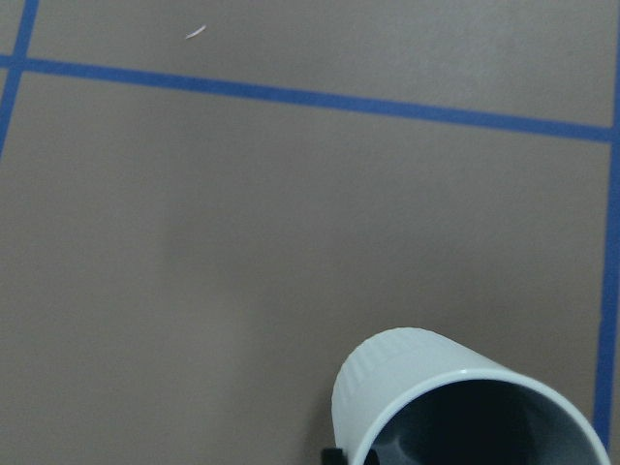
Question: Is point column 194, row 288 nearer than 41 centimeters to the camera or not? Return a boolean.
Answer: True

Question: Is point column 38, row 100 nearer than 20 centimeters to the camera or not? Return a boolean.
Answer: False

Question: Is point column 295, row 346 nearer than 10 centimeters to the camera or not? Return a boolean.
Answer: False

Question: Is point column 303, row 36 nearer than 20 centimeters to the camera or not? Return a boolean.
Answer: False

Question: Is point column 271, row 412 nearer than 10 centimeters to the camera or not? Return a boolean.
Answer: False

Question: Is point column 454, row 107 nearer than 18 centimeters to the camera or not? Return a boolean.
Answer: False

